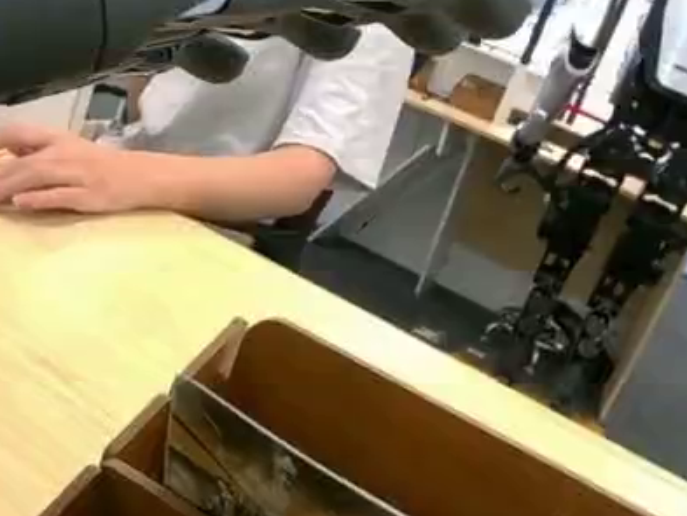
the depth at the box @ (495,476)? approx. 19.2 centimetres
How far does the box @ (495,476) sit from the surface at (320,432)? approx. 4.7 centimetres
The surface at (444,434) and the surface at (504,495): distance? approx. 2.1 centimetres
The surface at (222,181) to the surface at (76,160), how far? approx. 15.0 centimetres
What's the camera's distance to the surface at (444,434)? approx. 19.5 centimetres
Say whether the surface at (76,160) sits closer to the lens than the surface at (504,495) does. no
